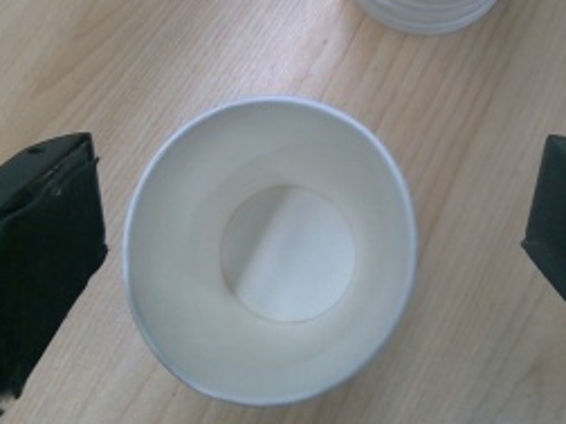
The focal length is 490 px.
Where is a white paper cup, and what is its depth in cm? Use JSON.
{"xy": [270, 236], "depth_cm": 19.7}
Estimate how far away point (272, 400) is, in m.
0.108
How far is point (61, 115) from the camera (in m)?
0.215
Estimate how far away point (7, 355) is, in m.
0.067
